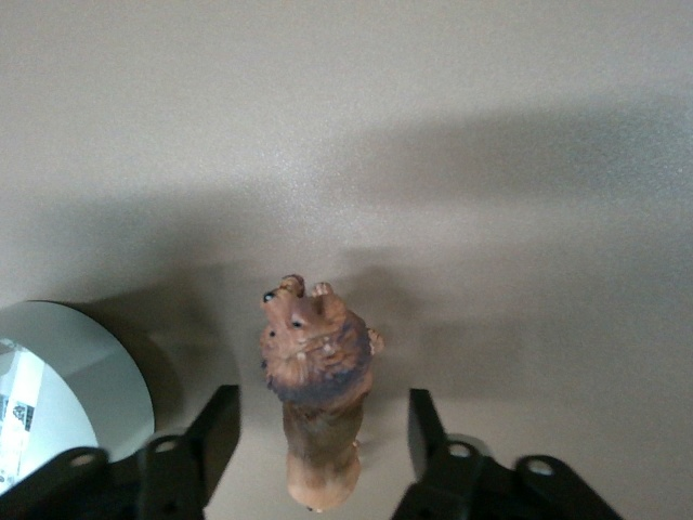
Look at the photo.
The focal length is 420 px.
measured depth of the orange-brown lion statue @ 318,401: 11.6 cm
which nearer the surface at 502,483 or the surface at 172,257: the surface at 502,483
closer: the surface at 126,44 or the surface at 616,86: the surface at 616,86
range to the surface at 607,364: 16.9 cm
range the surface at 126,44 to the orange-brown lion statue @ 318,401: 17.2 cm
